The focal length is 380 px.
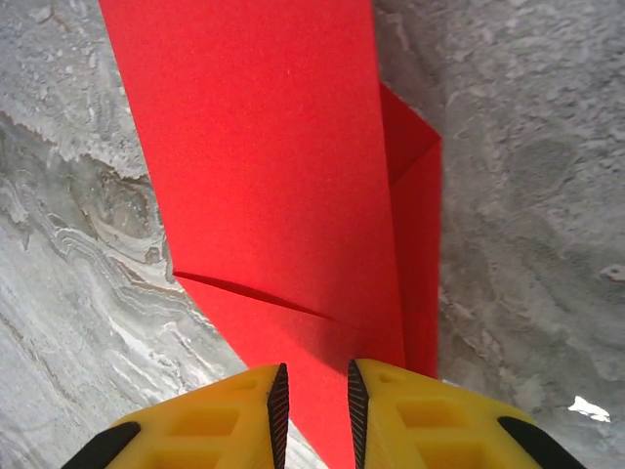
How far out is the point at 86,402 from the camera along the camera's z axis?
206 mm

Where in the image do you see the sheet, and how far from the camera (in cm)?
(265, 147), 9.5 cm

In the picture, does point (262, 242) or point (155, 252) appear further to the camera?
point (155, 252)

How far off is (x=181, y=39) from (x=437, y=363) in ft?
0.358

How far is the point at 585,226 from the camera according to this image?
0.246 feet

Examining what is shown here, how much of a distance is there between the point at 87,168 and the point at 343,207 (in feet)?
0.397

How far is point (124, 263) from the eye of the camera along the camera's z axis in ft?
0.514

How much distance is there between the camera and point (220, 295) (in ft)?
0.418

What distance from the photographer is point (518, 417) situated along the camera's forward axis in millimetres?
62

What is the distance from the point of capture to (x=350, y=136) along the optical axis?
81 mm

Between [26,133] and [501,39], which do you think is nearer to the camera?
[501,39]

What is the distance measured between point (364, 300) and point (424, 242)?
0.020m

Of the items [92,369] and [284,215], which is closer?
[284,215]

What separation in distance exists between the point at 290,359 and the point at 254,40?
8.7cm

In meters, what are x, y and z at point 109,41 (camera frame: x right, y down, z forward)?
(-0.070, -0.067, 0.130)

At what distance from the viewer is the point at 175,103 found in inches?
4.39

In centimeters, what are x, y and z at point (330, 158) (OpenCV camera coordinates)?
(0.4, -1.7, 8.5)

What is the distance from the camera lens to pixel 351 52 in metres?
0.076
